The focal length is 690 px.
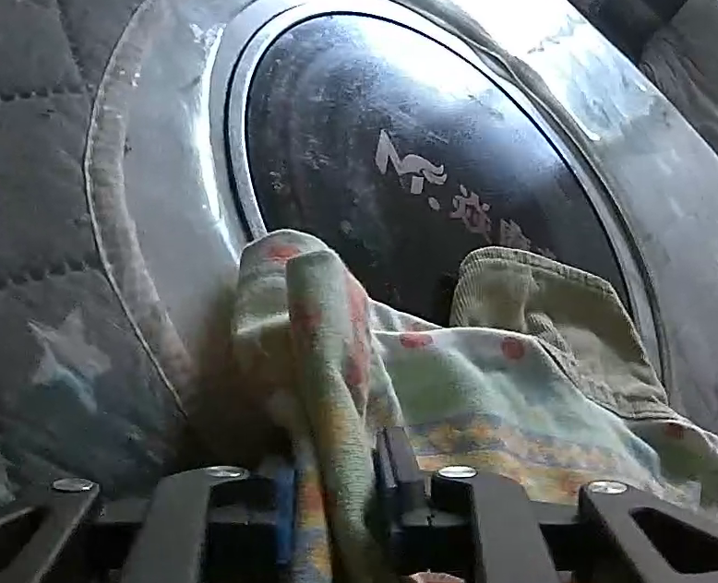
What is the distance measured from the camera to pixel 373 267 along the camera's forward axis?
23.6cm

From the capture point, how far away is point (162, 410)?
16.0cm

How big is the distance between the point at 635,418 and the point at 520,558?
0.679 ft

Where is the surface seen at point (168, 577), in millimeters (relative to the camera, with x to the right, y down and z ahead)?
(-21, 33, 71)

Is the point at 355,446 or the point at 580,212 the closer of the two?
the point at 355,446

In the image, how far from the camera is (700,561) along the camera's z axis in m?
0.076

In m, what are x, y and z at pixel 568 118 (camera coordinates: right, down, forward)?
(0.132, -0.107, 0.405)

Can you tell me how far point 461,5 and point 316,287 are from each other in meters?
0.305

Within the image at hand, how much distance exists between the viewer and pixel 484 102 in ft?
1.143

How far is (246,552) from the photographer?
3.84 inches

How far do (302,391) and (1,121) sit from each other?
0.110 meters

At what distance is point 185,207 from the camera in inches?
7.68

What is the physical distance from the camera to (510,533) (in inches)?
3.33

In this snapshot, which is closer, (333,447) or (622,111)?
(333,447)

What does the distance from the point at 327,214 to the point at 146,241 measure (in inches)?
2.87

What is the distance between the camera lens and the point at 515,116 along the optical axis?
14.29 inches

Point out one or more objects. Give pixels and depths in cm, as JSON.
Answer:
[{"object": "pale green printed cloth", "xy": [482, 366], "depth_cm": 20.0}]

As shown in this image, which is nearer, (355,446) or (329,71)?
(355,446)
